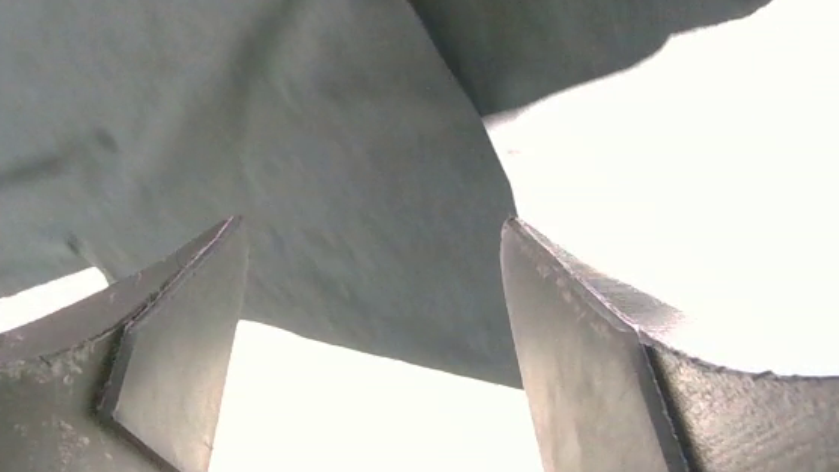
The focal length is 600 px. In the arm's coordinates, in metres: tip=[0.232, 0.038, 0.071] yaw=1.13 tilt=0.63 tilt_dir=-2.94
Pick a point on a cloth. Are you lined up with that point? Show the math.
Cloth: pixel (186, 12)
Spot straight below the gripper: (447, 145)
Offset right in the picture ≈ -0.104 m
Offset up in the picture ≈ 0.040 m
Picture right, in the arm's axes = (cos(yaw), sin(yaw)) = (cos(1.13), sin(1.13)) = (0.427, 0.904)
Picture up, in the arm's axes = (-sin(yaw), cos(yaw)) = (-0.904, 0.427)
Move = offset right × picture right + offset up × picture up = -0.104 × (0.427, 0.904) + 0.040 × (-0.904, 0.427) = (-0.081, -0.077) m
Target = tip + move = (0.232, 0.038) + (-0.081, -0.077) = (0.151, -0.039) m
Distance to move = √((-0.081)² + (-0.077)²) = 0.112 m
Lined up (within 0.02 m)? 0.112 ≥ 0.02, so no
